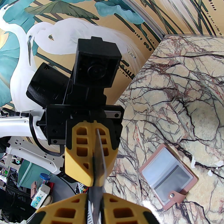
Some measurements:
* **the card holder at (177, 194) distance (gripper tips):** 262 mm
